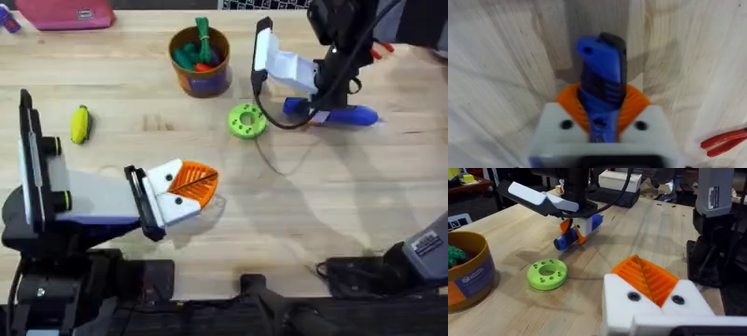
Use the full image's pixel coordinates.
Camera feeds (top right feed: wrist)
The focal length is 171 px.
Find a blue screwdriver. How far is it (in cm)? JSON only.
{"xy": [602, 70], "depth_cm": 16.2}
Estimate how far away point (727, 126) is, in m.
0.321
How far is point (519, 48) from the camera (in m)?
0.170
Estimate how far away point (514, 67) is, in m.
0.183
